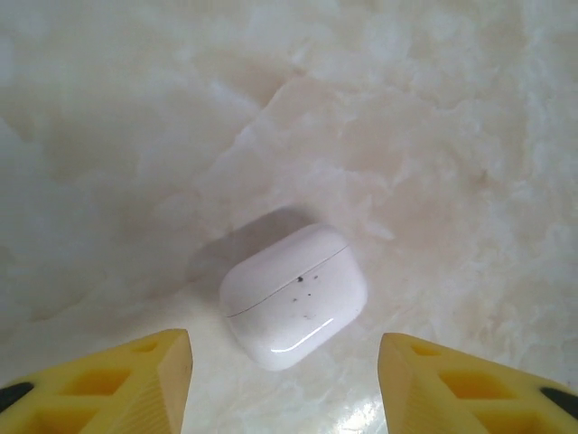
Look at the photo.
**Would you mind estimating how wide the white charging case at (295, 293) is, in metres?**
0.058m

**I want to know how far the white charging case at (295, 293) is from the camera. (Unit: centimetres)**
13.6cm, roughly.

